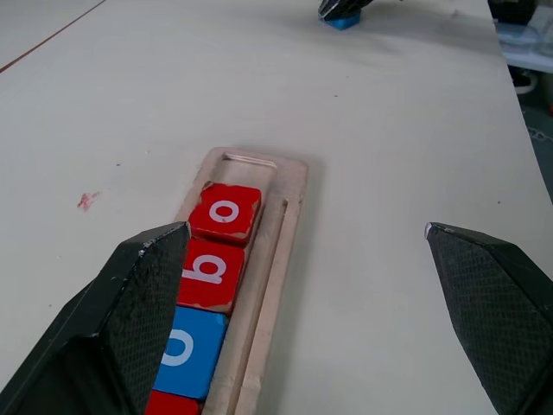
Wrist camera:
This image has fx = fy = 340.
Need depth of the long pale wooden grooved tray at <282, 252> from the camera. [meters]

0.158 meters

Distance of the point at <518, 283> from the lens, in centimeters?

6.5 centimeters

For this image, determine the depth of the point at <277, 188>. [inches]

7.2 inches

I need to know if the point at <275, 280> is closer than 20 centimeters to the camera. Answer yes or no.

Yes

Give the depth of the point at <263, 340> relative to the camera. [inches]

5.3 inches

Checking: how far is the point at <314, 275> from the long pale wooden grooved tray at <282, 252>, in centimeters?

1.8 centimeters

